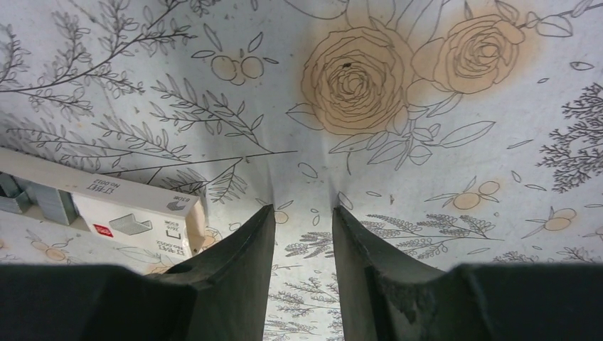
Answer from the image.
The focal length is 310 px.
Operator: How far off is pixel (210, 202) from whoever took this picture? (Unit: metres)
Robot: 0.154 m.
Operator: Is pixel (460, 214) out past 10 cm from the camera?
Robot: Yes.
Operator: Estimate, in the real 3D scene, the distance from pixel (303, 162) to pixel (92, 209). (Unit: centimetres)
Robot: 9.8 cm.
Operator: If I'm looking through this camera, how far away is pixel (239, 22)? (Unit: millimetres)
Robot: 102 mm.
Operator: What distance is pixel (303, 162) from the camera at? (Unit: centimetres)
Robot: 13.5 cm.
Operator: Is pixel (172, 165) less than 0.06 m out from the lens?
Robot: No.
